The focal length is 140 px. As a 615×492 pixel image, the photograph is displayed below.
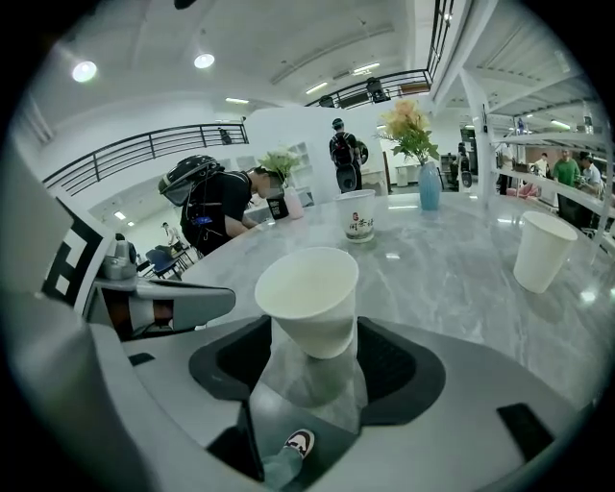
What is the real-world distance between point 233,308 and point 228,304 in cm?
5.9

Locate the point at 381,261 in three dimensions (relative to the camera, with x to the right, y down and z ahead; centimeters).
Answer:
(10.2, 1.9, 20.1)

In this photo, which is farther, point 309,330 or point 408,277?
point 408,277

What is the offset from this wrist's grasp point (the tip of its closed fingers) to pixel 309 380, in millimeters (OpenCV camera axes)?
(6, 50, -15)

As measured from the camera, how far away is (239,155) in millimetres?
3756

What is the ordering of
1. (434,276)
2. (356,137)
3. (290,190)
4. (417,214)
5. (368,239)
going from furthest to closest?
(356,137) > (290,190) > (417,214) > (368,239) > (434,276)

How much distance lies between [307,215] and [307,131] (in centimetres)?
364.5

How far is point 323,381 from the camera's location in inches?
3.46

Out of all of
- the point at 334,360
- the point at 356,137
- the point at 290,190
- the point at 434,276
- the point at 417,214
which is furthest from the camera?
the point at 356,137

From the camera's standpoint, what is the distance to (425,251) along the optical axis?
0.189 m

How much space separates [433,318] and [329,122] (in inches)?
157.64

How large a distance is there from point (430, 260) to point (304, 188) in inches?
148.70

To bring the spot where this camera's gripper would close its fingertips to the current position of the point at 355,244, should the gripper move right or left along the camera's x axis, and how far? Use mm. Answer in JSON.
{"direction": "right", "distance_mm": 89}

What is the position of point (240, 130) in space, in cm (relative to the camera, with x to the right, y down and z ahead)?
(-230.5, -387.5, 367.2)

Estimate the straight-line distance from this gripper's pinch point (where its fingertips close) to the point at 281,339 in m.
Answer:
0.052

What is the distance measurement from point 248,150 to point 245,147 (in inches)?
5.13

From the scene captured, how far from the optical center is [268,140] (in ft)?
11.232

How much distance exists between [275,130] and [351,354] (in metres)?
4.648

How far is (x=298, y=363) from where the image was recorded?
0.106 m

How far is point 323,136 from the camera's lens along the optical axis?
9.596 ft

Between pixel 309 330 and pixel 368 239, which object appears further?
pixel 368 239

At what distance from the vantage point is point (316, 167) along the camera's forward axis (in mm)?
3309

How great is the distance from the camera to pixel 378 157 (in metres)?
2.708

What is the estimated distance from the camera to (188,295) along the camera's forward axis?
10.1 centimetres

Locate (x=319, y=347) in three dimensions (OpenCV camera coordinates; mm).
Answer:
(6, 68, 89)

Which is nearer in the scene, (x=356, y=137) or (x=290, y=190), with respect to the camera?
(x=290, y=190)

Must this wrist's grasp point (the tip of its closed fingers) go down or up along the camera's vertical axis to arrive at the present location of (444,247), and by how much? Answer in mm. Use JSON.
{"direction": "up", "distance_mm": 55}
